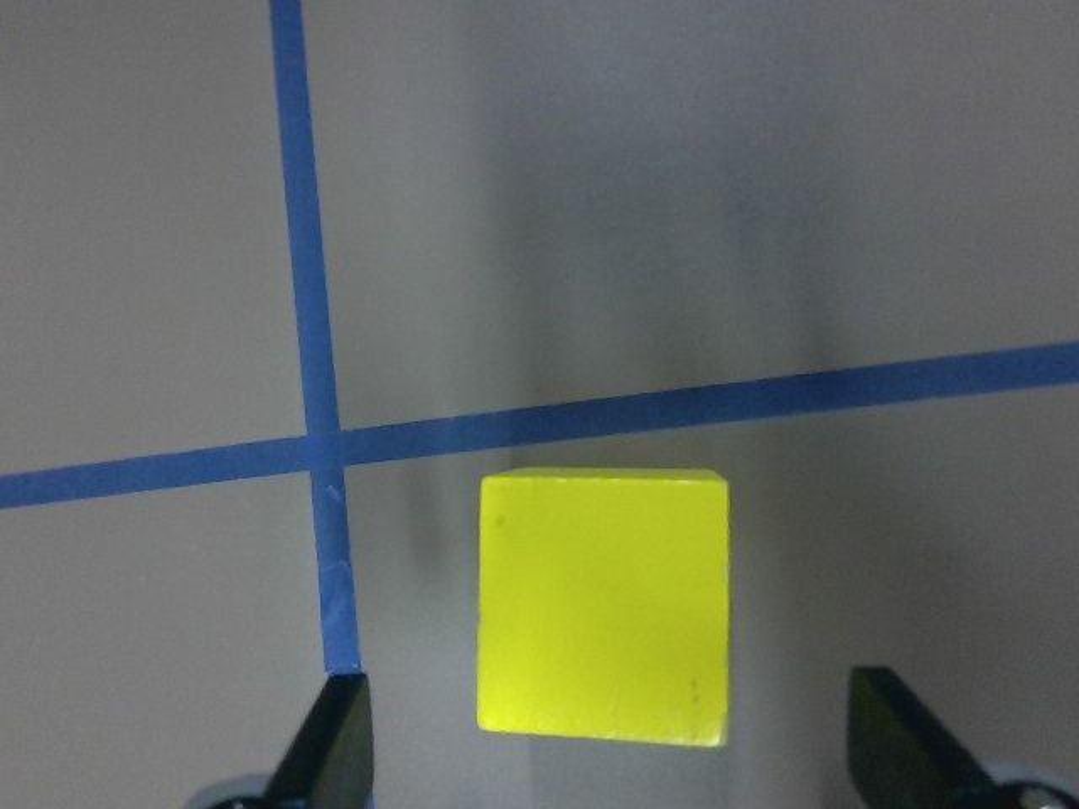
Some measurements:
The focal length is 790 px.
Does the yellow block have a width larger than 0.03 meters? (Y/N)
Answer:
Y
Guess how far the yellow block is from the lens.
Answer:
0.167 meters
